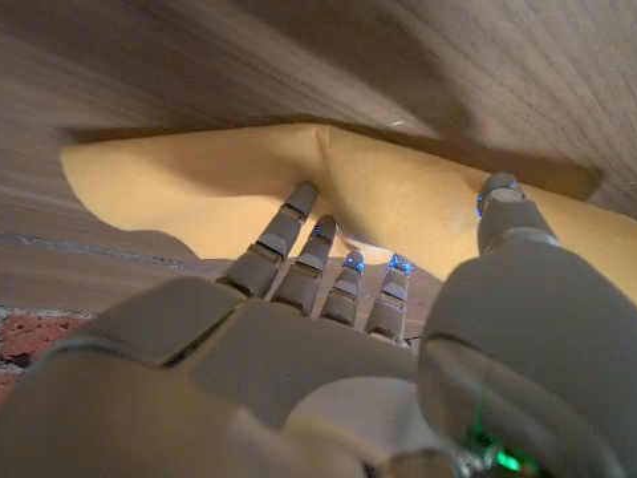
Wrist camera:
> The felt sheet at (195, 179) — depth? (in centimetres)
14.3cm
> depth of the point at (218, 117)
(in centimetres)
13.0cm
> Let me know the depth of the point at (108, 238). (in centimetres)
22.5cm
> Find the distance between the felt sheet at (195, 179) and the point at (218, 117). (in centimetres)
2.9cm
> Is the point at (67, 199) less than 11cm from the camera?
no
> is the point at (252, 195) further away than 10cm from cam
yes
